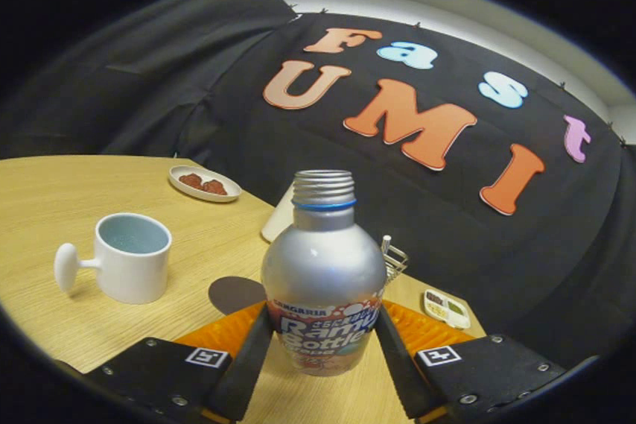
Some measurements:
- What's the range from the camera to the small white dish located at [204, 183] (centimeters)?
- Somewhere near 54.3cm.
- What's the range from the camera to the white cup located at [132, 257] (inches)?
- It's 5.9in away.
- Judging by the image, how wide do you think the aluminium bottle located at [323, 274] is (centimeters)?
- Roughly 5.9cm.
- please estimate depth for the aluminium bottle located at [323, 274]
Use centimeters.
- Somewhere near 10.0cm.
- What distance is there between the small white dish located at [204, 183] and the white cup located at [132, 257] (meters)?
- It comes to 0.435m.
